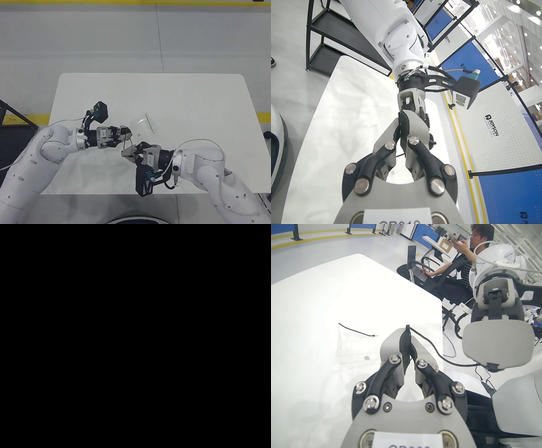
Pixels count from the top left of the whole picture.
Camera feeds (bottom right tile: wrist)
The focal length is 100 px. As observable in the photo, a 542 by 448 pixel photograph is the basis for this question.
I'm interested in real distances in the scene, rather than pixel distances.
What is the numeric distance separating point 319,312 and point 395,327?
22.8 cm

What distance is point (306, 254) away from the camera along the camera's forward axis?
1.29 m

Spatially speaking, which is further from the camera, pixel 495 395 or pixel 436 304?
pixel 436 304

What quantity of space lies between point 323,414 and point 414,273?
1.28 meters

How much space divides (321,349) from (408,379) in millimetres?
224

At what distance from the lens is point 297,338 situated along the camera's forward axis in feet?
0.70

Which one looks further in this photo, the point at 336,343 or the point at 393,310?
the point at 393,310

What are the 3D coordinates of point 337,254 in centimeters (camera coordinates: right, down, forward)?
(-122.9, -138.6, 160.8)

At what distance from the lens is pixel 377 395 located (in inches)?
2.46

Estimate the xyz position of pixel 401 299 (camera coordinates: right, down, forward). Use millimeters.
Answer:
(-38, -176, 483)

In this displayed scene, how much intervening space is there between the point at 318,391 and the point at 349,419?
0.08 metres

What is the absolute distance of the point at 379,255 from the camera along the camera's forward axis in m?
2.28

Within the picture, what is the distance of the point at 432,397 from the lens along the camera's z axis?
6.4 centimetres

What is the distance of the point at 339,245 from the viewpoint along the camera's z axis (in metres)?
1.80

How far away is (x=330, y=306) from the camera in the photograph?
298mm

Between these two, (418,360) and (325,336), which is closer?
(418,360)

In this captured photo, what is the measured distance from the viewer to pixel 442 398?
0.203 feet
